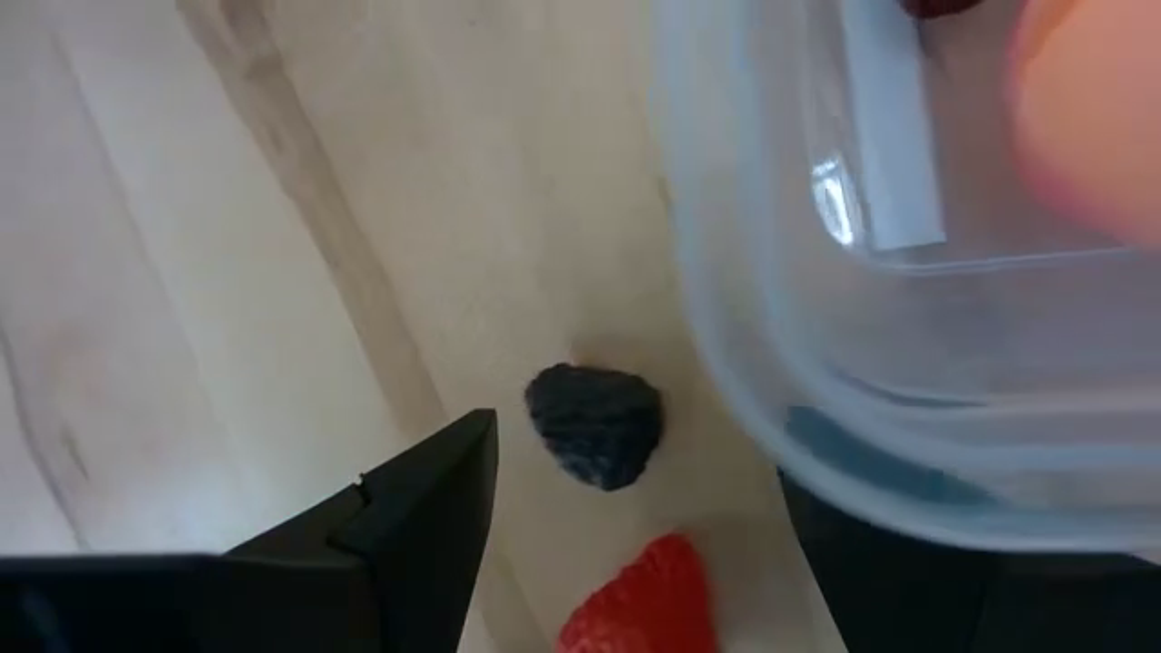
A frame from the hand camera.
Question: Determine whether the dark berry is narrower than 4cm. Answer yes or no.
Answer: Yes.

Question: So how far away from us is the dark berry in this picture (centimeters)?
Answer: Around 11.3cm.

